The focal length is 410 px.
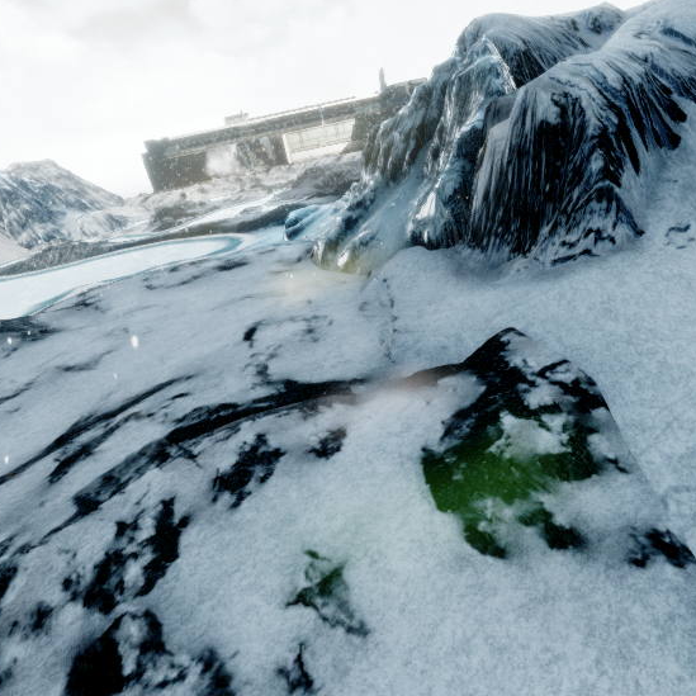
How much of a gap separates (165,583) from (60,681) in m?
0.76

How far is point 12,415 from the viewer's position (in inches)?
270

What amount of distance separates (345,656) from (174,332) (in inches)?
295

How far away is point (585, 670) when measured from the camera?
240 centimetres

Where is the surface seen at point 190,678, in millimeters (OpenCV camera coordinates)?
(-982, 2058, 2620)

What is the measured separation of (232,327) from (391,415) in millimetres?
4859

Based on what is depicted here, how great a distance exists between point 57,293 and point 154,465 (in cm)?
1519

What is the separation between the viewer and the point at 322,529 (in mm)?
3411

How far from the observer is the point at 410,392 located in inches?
189

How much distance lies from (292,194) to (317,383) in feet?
74.7

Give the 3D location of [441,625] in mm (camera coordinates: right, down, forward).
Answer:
(611, 1803, 2730)

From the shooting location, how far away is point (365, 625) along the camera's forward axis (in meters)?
2.80

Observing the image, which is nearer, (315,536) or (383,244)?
(315,536)

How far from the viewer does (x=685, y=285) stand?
423 centimetres

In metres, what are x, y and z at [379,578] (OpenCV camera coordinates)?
(0.23, 1.68, 3.04)

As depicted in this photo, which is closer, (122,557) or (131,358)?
(122,557)

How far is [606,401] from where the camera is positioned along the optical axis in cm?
376

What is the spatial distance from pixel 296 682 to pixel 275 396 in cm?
314

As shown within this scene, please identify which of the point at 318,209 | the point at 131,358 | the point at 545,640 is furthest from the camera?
the point at 318,209

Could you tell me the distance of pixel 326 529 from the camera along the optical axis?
3408 mm

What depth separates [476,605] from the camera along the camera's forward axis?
9.14ft

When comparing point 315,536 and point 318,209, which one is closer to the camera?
point 315,536

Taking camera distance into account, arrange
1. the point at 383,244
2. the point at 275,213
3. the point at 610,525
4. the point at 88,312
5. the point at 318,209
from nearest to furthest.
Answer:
the point at 610,525 < the point at 383,244 < the point at 88,312 < the point at 318,209 < the point at 275,213
